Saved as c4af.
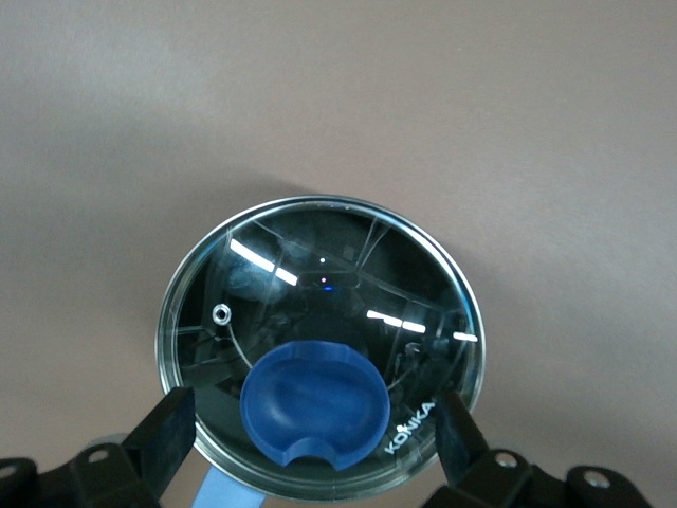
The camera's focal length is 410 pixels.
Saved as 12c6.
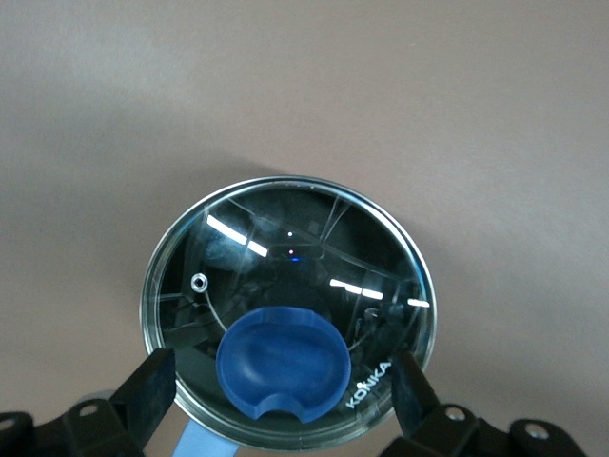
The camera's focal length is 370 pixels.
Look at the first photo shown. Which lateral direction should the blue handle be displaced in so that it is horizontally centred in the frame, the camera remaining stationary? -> right
